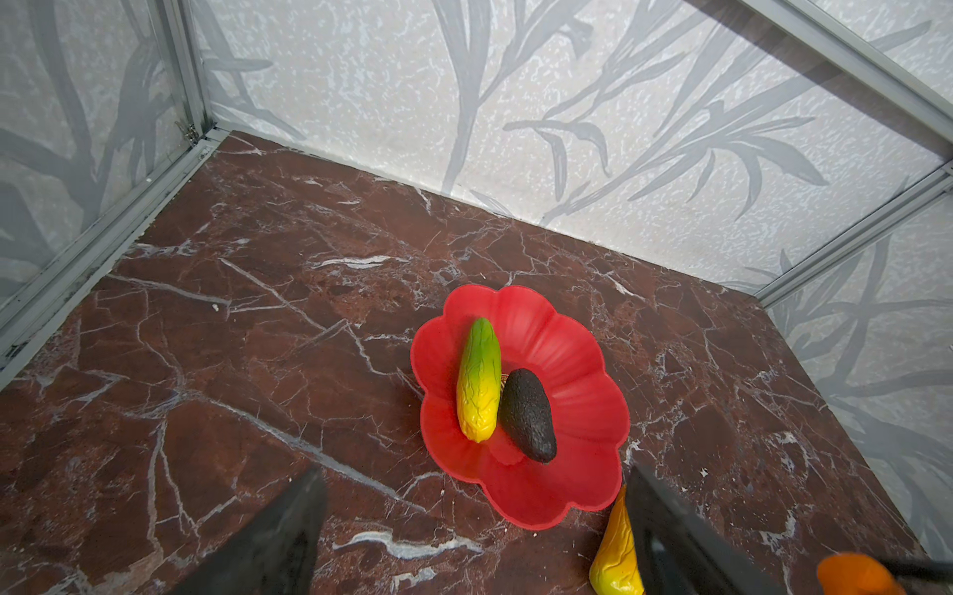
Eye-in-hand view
Along the image's horizontal axis, which side of the jaws does the avocado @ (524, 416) fall on? -> right
Toward which side edge of the image should the red scalloped fruit bowl @ (547, 343) be moved to line up with the gripper? -> left
